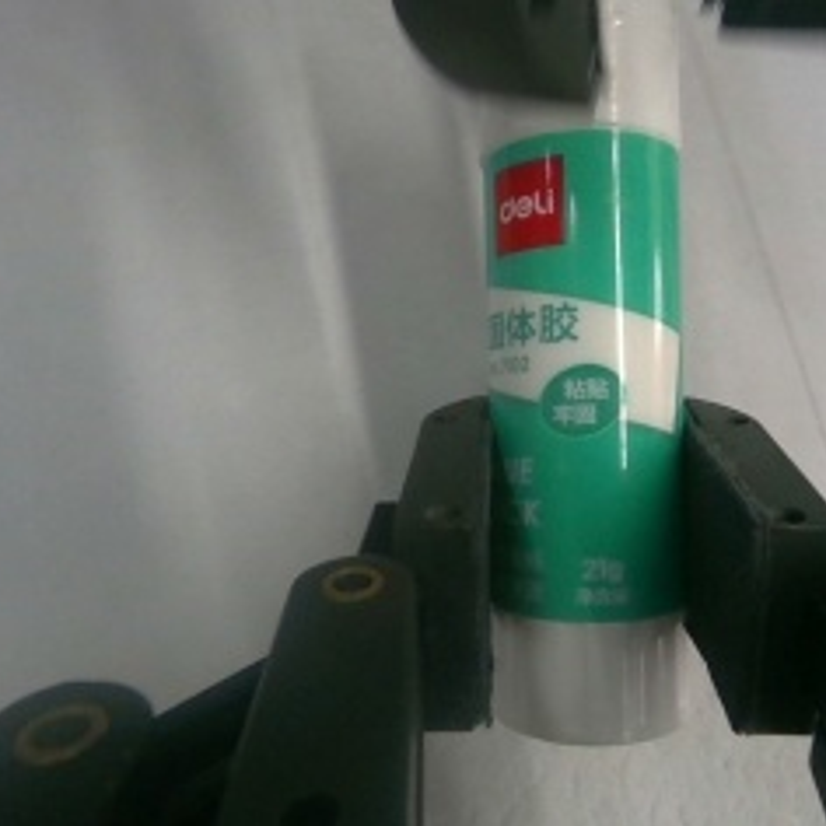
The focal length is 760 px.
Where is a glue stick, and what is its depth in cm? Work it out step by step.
Position in the image: (582, 162)
Edge pixels: (491, 374), (676, 371)
Size in the image = sqrt((676 - 491)^2 + (374 - 371)^2) = 185 px
Real size: about 2.0 cm
Distance from the camera = focal length * real size / size in the image = 760 * 2.0 / 185 = 8.2 cm
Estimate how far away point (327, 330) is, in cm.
12.8
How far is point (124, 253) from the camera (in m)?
0.121
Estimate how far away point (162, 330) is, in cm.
12.0
